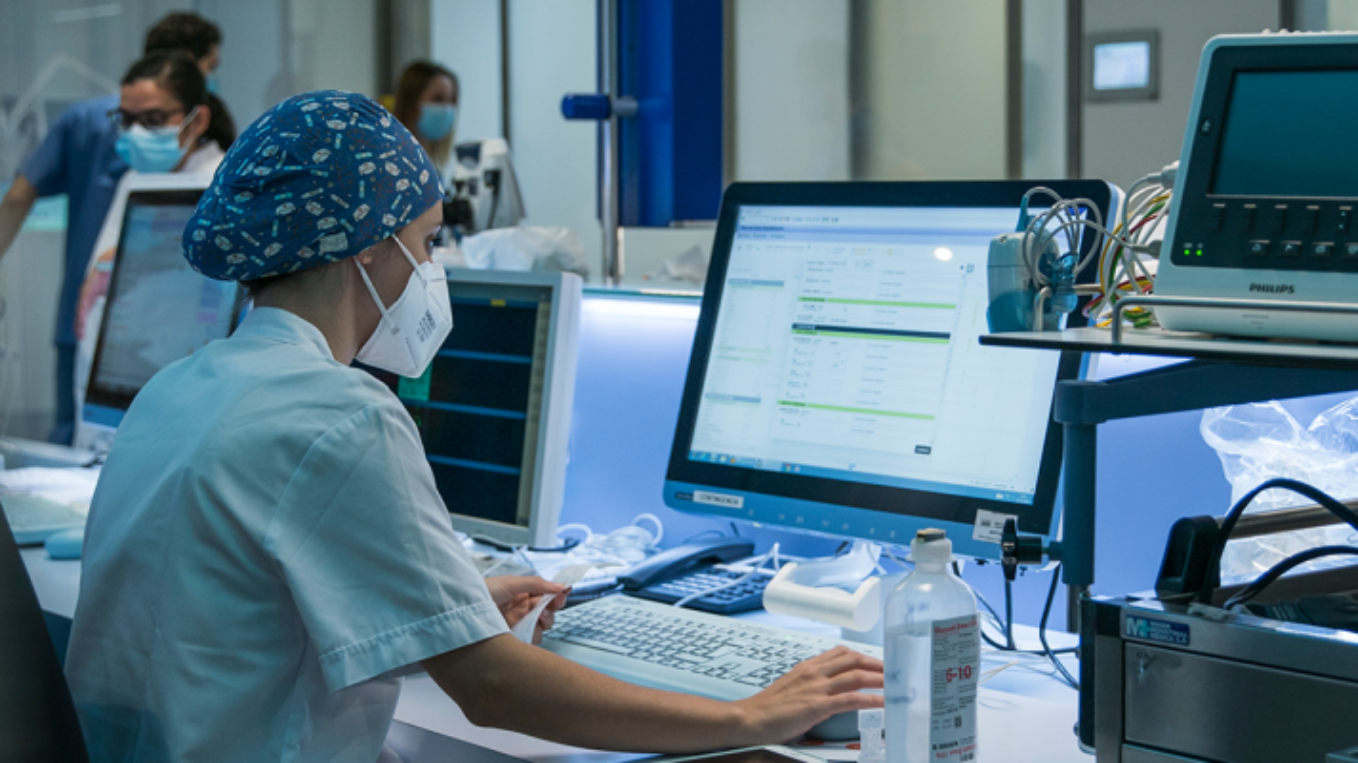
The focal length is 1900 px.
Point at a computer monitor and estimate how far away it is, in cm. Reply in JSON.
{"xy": [866, 369], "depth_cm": 232.3}
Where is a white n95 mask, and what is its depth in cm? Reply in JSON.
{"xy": [411, 321], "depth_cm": 217.5}
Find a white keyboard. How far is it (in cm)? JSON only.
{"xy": [683, 649], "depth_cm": 219.3}
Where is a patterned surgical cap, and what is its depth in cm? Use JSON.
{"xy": [309, 189], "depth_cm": 197.6}
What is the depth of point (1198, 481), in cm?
229.7
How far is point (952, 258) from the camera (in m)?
2.277
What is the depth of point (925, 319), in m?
2.282
